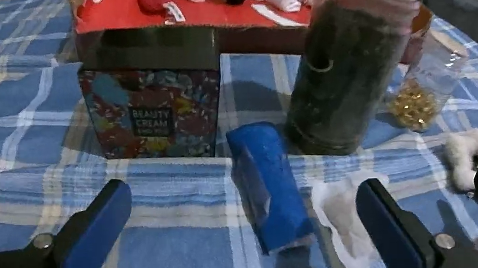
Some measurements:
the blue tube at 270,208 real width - 3.1 cm
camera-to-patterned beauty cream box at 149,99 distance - 13.0 cm
